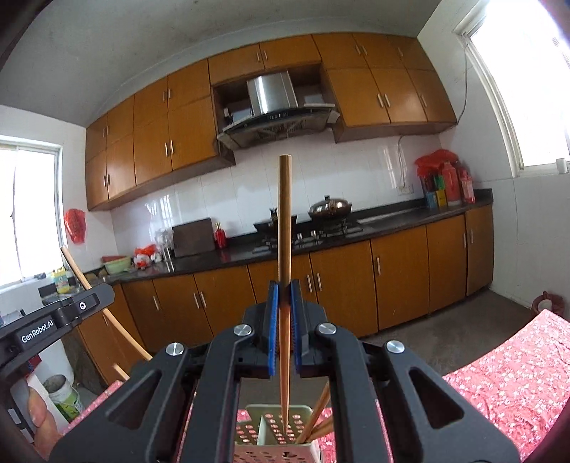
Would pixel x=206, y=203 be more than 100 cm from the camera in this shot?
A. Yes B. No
A
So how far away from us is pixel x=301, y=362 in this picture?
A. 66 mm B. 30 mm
A
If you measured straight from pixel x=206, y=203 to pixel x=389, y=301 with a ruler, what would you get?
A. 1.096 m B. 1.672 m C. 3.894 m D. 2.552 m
B
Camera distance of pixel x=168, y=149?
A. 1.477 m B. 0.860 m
A
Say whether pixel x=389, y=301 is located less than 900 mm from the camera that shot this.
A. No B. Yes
A
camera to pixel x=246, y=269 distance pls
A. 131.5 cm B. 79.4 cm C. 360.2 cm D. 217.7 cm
A
